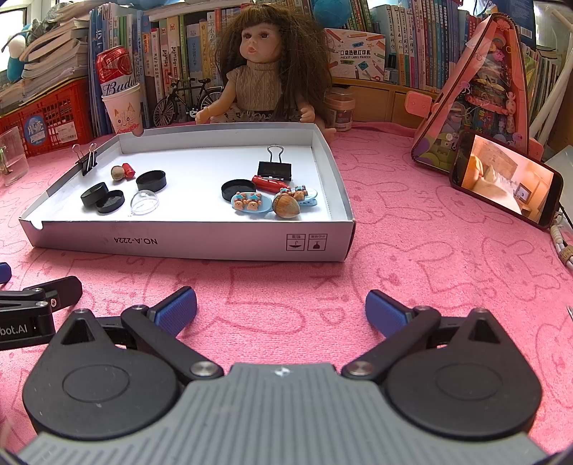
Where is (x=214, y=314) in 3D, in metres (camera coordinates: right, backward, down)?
(-0.042, -0.152, 0.052)

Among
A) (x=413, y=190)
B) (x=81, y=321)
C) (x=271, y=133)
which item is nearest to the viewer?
(x=81, y=321)

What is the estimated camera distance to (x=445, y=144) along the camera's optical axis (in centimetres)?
30.3

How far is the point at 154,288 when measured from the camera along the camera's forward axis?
0.162 meters

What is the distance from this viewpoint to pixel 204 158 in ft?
1.073

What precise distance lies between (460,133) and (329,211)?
23.3 centimetres

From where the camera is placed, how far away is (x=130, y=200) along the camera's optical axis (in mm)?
245

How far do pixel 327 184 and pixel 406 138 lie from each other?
0.922ft

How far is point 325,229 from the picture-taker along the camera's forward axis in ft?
0.553

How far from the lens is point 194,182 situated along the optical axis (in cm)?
27.8

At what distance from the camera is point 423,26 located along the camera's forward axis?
0.370 meters

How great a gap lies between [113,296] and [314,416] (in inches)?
6.53

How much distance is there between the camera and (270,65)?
355 millimetres

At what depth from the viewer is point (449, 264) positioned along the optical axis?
0.186 meters

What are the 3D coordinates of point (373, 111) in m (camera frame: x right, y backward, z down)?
(0.174, -0.460, -0.225)

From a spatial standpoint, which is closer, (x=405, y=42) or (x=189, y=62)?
(x=405, y=42)

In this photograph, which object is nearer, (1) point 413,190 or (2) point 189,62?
(1) point 413,190

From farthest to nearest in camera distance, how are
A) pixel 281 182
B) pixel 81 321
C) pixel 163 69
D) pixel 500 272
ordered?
pixel 163 69 → pixel 281 182 → pixel 500 272 → pixel 81 321

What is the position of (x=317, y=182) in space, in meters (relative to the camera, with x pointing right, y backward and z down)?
(0.035, -0.278, -0.048)

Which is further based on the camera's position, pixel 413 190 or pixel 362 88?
pixel 362 88

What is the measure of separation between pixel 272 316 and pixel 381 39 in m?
0.505

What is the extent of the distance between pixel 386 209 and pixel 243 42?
327 mm

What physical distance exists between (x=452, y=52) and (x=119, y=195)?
666 millimetres
